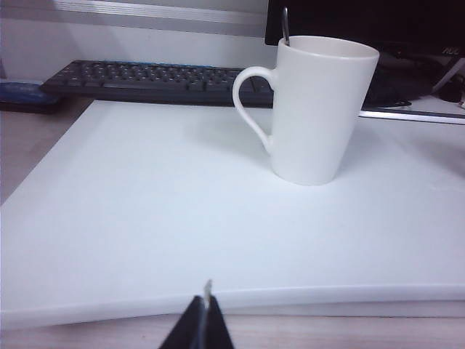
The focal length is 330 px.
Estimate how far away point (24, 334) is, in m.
0.230
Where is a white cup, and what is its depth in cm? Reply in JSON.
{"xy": [320, 109], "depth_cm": 27.6}
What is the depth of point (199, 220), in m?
0.268
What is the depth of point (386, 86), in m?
0.520
